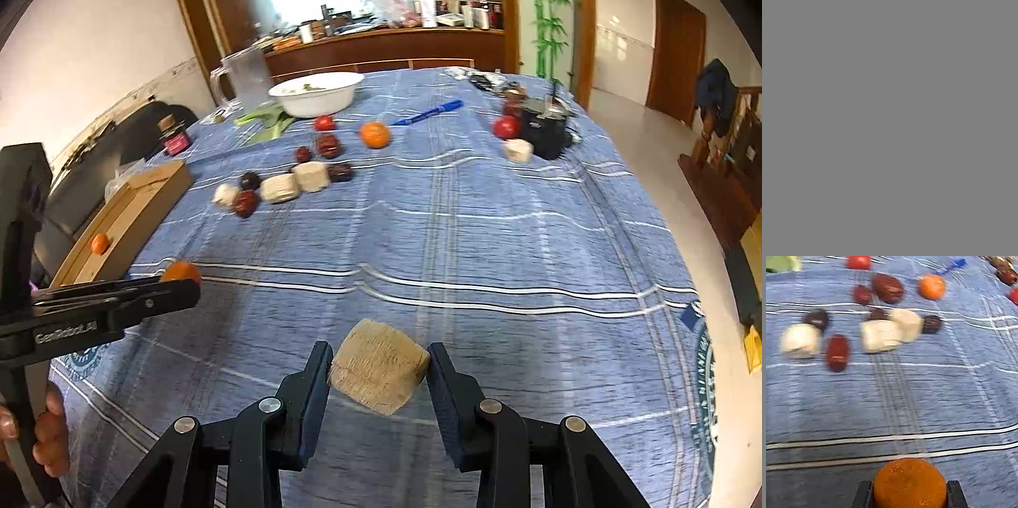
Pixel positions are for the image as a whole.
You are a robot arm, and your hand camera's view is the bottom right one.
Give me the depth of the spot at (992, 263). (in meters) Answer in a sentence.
The distance from the camera to the spot at (992, 263) is 0.460 meters.
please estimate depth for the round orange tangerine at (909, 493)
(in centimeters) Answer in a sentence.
In camera coordinates, the round orange tangerine at (909, 493) has a depth of 10.0 centimeters.
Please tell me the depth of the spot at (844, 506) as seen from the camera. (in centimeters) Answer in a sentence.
Looking through the camera, the spot at (844, 506) is about 14.1 centimeters away.
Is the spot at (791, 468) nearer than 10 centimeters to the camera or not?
no
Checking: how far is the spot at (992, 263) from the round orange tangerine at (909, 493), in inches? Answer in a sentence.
Taking depth into account, the spot at (992, 263) and the round orange tangerine at (909, 493) are 19.5 inches apart.
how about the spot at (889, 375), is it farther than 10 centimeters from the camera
yes
